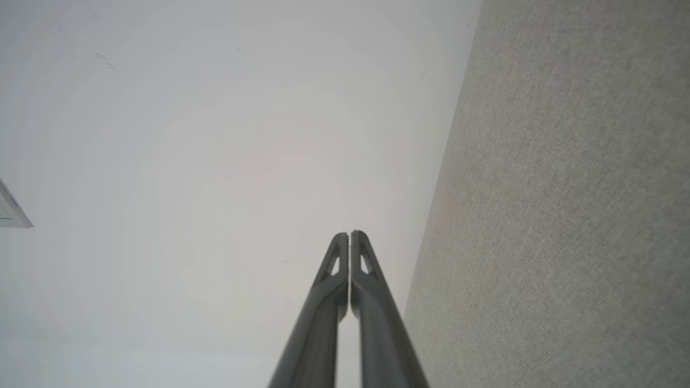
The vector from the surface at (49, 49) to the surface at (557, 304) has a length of 75 cm.
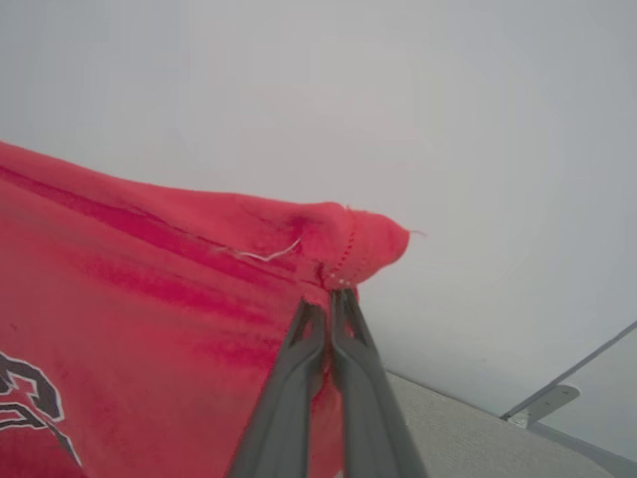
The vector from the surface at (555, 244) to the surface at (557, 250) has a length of 1 cm.
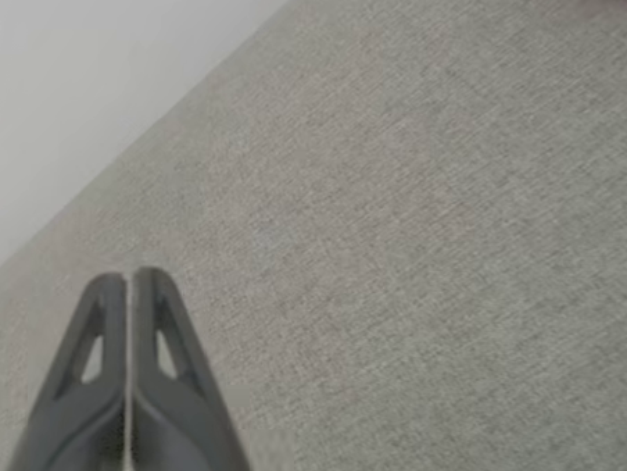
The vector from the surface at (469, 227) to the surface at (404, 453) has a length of 7 cm.
